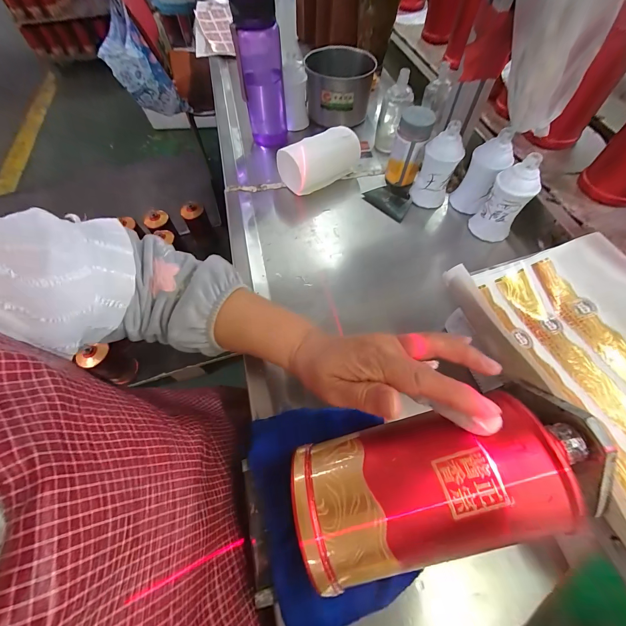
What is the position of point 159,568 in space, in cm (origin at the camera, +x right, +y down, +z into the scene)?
(-9.4, 15.6, 17.7)

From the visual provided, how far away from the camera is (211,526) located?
0.236 metres

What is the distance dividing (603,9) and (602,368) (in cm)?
33.5

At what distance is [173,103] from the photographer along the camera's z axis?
3.510 feet

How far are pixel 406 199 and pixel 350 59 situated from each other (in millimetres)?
337

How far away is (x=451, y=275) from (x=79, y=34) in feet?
9.061

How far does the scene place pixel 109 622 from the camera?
14.2 centimetres

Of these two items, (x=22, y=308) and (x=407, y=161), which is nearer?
(x=22, y=308)

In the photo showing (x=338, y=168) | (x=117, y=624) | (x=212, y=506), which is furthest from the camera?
(x=338, y=168)

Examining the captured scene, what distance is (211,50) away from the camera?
0.740 m

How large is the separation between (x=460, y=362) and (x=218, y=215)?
121.2 cm

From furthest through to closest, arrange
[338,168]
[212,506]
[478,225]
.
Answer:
[338,168] → [478,225] → [212,506]

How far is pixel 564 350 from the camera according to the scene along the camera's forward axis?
30.5 cm

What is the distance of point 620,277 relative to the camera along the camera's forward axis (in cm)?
34.8

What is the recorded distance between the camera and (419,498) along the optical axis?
0.565ft

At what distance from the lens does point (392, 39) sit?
0.688 metres

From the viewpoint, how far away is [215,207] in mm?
1200

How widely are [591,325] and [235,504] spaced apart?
42.4 centimetres

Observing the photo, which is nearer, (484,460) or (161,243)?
(484,460)

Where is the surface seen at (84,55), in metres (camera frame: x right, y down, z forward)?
(-1.467, -1.655, 1.858)

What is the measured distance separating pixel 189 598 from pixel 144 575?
0.056m

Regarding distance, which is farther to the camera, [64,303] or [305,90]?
[305,90]

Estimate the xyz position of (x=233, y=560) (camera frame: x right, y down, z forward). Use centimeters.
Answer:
(-6.9, 21.4, 25.1)
